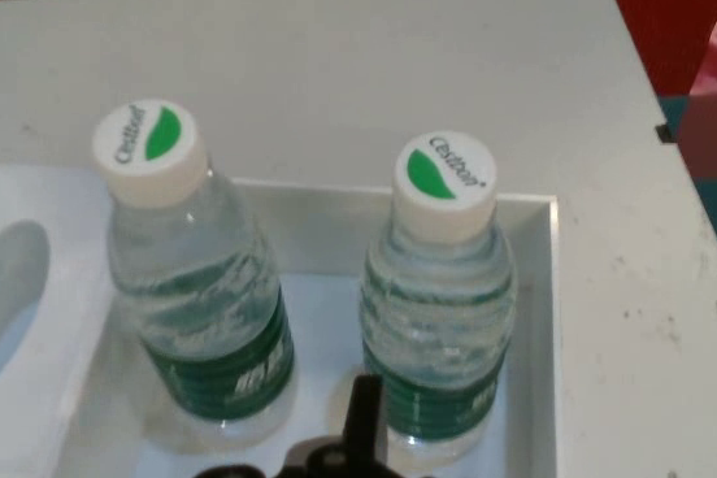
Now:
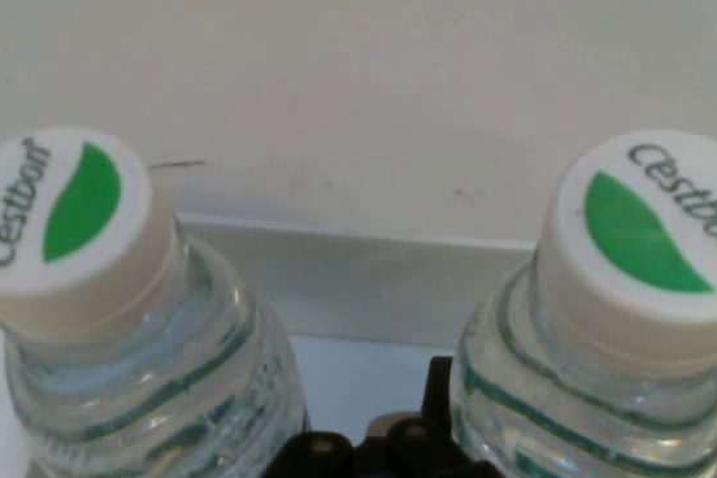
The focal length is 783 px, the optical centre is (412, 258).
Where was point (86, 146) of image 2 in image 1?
[163, 108]
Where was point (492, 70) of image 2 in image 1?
[425, 80]
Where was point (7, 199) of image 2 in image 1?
[125, 133]
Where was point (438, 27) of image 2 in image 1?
[384, 48]
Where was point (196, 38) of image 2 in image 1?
[196, 55]
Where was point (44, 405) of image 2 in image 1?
[131, 255]
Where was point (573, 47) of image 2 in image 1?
[487, 63]
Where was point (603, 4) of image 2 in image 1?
[512, 30]
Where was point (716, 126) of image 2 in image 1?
[590, 122]
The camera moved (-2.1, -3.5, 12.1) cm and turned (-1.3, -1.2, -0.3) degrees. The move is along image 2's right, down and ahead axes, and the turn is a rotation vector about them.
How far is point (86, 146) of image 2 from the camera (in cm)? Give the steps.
Same point in image 1: (163, 108)
Lens distortion: small
Without the rotation = (163, 108) rotated by (1.3, 1.2, 0.3) degrees = (181, 89)
Shift in x = 181 - 86 = 95 px
Pixels from centre = 181 - 412 = -231 px
Depth = (focal length * move right - pixels from centre * move ahead) / shift = (783 * (-2.1) - (-231) * 12.1) / 95 = (-1644.3 - (-2795.1)) / 95 = 1150.8 / 95 = 12.1 cm
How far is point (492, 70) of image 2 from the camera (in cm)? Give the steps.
Same point in image 1: (425, 80)
Lens distortion: small
Without the rotation = (425, 80) rotated by (1.3, 1.2, 0.3) degrees = (443, 61)
Shift in x = 443 - 492 = -49 px
Pixels from centre = 443 - 412 = 31 px
Depth = (focal length * move right - pixels from centre * move ahead) / shift = (783 * (-2.1) - 31 * 12.1) / (-49) = (-1644.3 - 375.1) / (-49) = -2019.4 / (-49) = 41.2 cm
